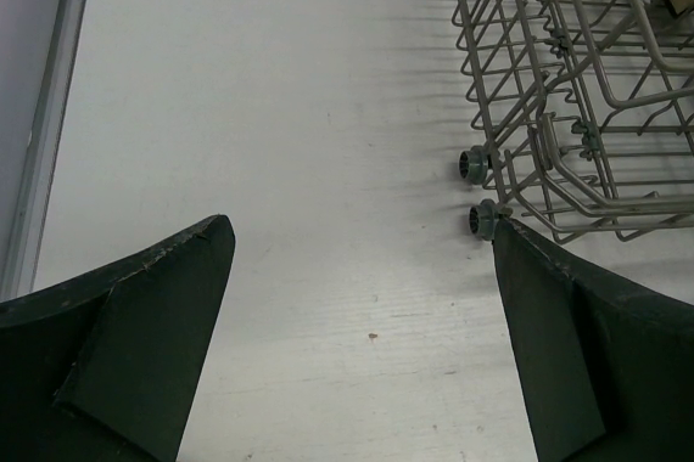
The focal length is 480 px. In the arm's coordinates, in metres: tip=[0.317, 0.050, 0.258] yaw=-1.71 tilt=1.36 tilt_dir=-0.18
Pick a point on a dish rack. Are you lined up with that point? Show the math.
Dish rack: at (608, 122)
Where the gripper would land if it went straight down: (320, 338)
Error right in the picture ≈ 0.260 m
Error up in the picture ≈ 0.197 m
Picture right, in the arm's axes = (cos(yaw), sin(yaw)) = (cos(-1.71), sin(-1.71)) = (-0.139, -0.990)
Picture up, in the arm's axes = (-sin(yaw), cos(yaw)) = (0.990, -0.139)
Move = error right × picture right + error up × picture up = 0.260 × (-0.139, -0.990) + 0.197 × (0.990, -0.139) = (0.159, -0.285) m
Target = tip + move = (0.317, 0.050) + (0.159, -0.285) = (0.476, -0.235) m
Length of the move = √(0.159² + (-0.285)²) = 0.326 m
Lined up (within 0.02 m)? 0.326 ≥ 0.02, so no
